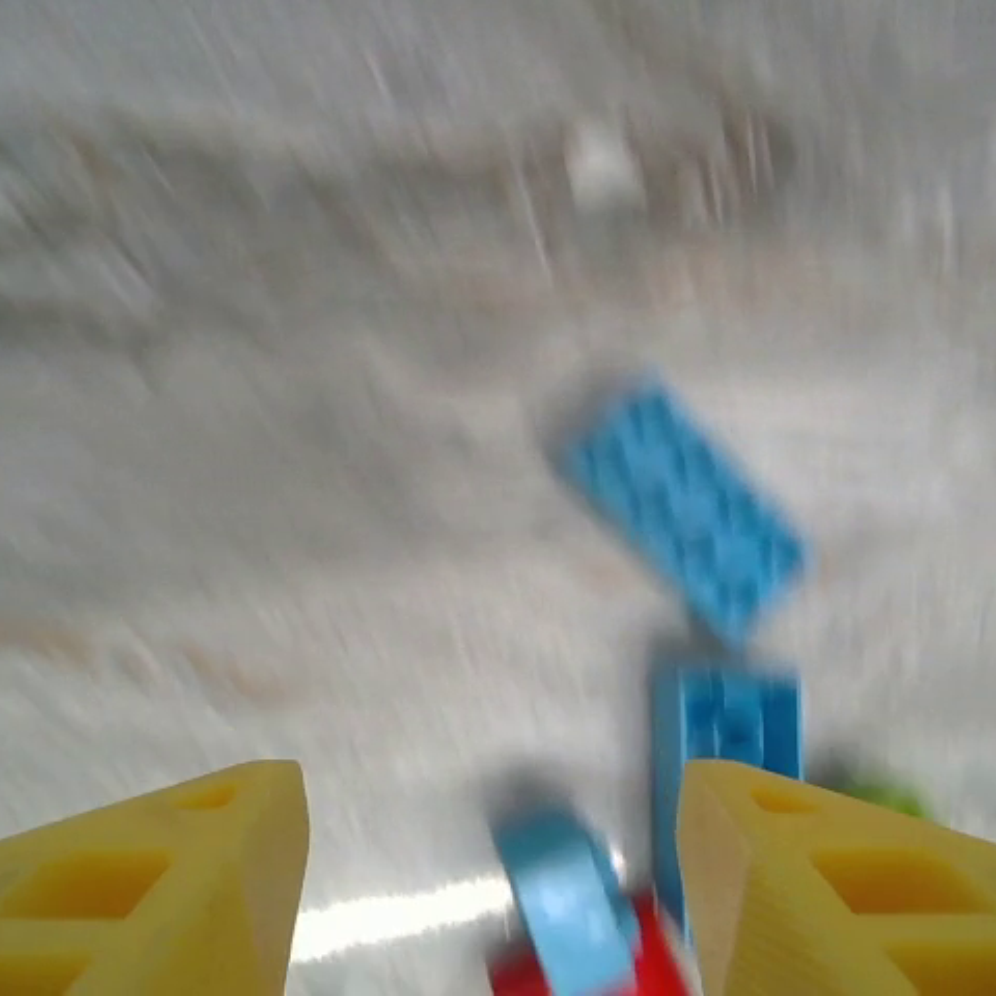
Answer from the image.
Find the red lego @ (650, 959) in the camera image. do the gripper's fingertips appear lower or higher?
The gripper's fingertips are higher in the camera image.

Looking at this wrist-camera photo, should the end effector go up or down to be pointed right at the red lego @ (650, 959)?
Head down to aim at the red lego @ (650, 959).

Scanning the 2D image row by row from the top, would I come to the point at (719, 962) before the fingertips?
No.

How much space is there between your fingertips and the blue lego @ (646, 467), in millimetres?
approx 125 mm

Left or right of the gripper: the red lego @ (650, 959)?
Hmm, right.

